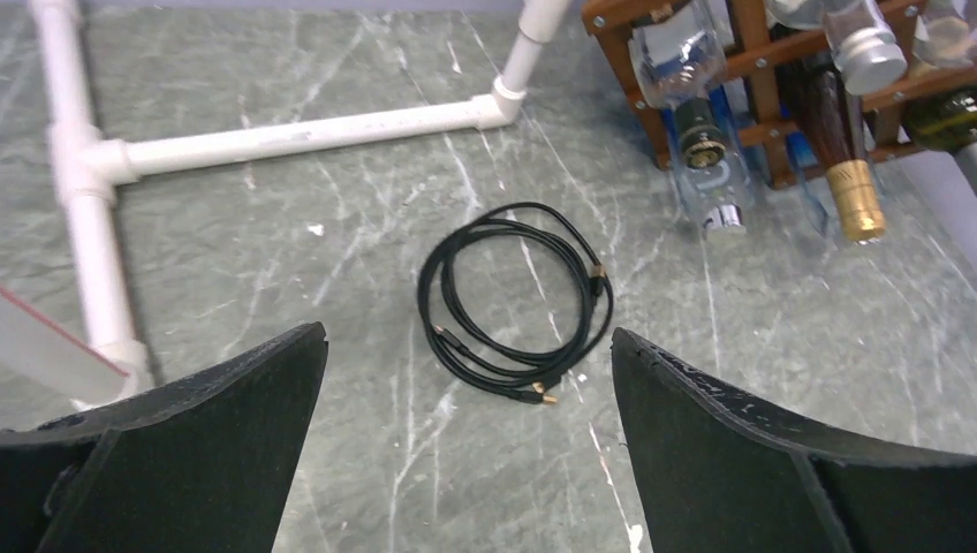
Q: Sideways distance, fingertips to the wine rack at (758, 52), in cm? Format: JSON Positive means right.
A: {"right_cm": 23.4}
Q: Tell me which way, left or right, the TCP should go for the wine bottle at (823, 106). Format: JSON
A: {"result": "right"}
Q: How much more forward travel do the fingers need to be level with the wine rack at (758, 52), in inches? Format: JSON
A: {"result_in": 13.3}
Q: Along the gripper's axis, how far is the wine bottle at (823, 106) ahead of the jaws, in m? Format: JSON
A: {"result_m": 0.311}
